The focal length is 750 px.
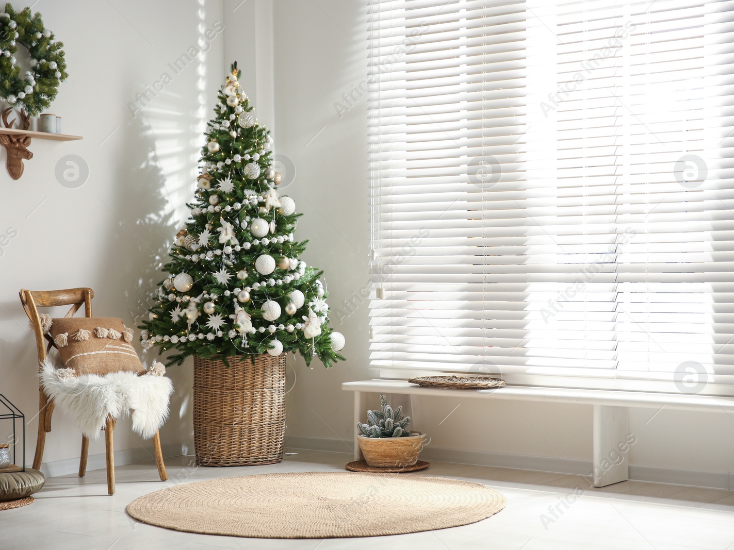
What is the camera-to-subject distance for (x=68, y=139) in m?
3.89

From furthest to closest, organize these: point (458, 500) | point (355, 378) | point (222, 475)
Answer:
point (355, 378)
point (222, 475)
point (458, 500)

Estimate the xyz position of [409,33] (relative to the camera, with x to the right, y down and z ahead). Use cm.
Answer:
(25, -141, 439)

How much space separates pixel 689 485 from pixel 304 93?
10.3 feet

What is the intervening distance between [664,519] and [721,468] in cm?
75

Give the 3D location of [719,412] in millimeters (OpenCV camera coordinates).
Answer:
(1626, 635, 3437)

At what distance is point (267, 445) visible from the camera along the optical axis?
4176mm

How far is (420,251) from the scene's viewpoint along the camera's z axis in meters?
4.30

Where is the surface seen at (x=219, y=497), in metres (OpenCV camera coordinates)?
(-0.64, 0.97, 3.30)

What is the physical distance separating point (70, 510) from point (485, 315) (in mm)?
2218

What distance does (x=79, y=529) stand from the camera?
2.83 m

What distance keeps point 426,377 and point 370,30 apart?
2.08m

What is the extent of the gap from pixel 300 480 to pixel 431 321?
3.89 feet

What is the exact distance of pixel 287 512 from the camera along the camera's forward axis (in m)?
3.01

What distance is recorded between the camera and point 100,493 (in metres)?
3.43

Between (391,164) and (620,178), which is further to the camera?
(391,164)

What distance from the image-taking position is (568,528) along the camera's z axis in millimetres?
2773

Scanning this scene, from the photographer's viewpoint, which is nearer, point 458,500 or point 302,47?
point 458,500

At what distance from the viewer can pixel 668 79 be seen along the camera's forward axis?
3.62m

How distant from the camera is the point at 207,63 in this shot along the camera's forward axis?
477cm

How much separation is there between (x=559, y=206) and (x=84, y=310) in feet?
8.32

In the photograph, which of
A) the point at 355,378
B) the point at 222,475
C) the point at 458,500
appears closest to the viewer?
the point at 458,500

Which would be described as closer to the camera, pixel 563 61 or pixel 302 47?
pixel 563 61
